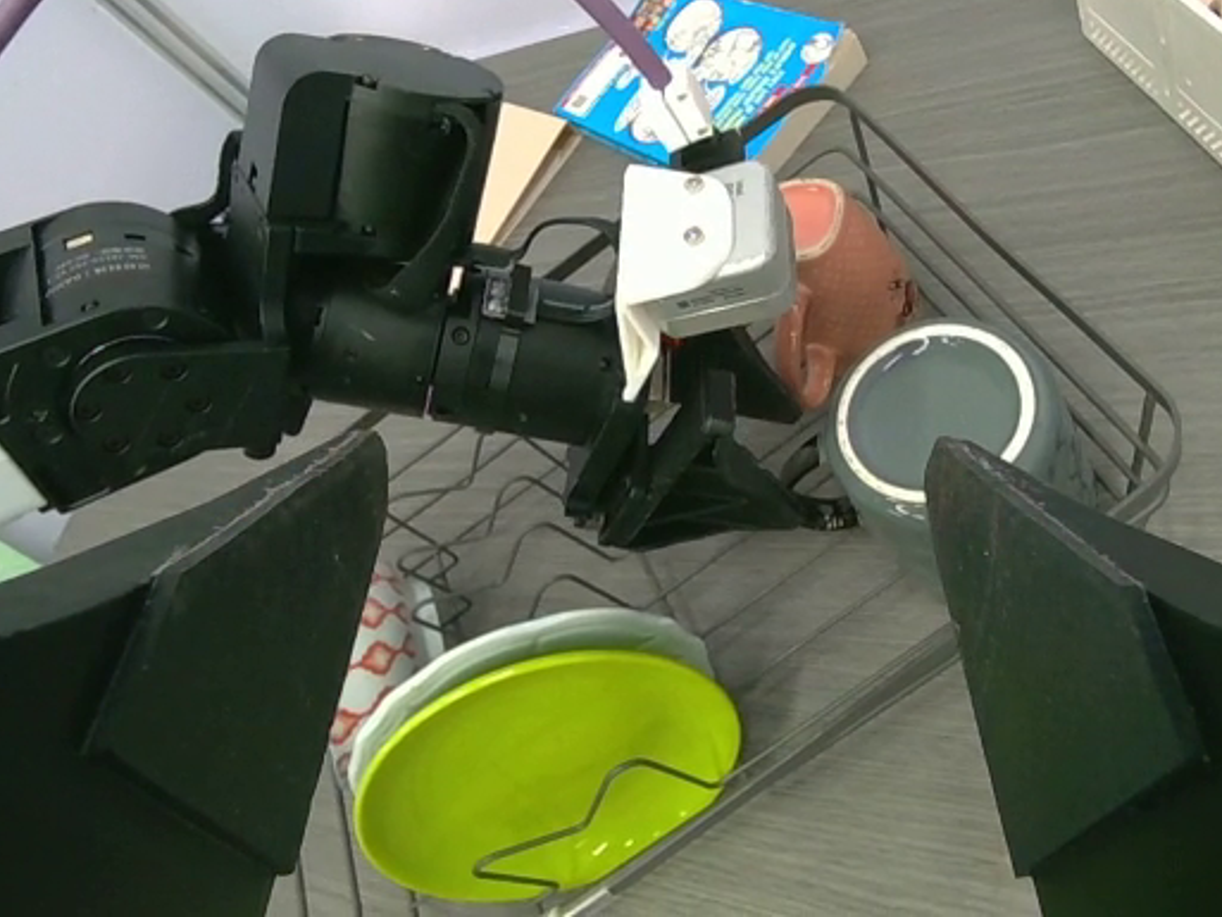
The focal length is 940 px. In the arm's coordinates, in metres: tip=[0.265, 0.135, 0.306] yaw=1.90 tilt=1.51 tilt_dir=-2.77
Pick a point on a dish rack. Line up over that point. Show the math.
Dish rack: at (796, 613)
Where the gripper would land: (1017, 784)
Error right in the image ≈ -0.084 m
Error up in the image ≈ 0.080 m
Image right, in the arm's axes = (cos(yaw), sin(yaw)) = (cos(1.90), sin(1.90)) = (-0.323, 0.946)
Image up, in the arm's axes = (-sin(yaw), cos(yaw)) = (-0.946, -0.323)
Move = error right × image right + error up × image up = -0.084 × (-0.323, 0.946) + 0.080 × (-0.946, -0.323) = (-0.049, -0.105) m
Goal = tip + move = (0.265, 0.135) + (-0.049, -0.105) = (0.216, 0.030) m
Length of the move = √((-0.049)² + (-0.105)²) = 0.116 m
Already lined up (within 0.02 m)? 0.116 ≥ 0.02, so no
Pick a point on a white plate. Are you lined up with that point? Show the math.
White plate: at (601, 629)
Where the gripper would land: (1017, 784)
Error right in the image ≈ -0.116 m
Error up in the image ≈ 0.042 m
Image right, in the arm's axes = (cos(yaw), sin(yaw)) = (cos(1.90), sin(1.90)) = (-0.323, 0.946)
Image up, in the arm's axes = (-sin(yaw), cos(yaw)) = (-0.946, -0.323)
Move = error right × image right + error up × image up = -0.116 × (-0.323, 0.946) + 0.042 × (-0.946, -0.323) = (-0.002, -0.123) m
Goal = tip + move = (0.265, 0.135) + (-0.002, -0.123) = (0.263, 0.012) m
Length of the move = √((-0.002)² + (-0.123)²) = 0.123 m
Lined up (within 0.02 m)? 0.123 ≥ 0.02, so no
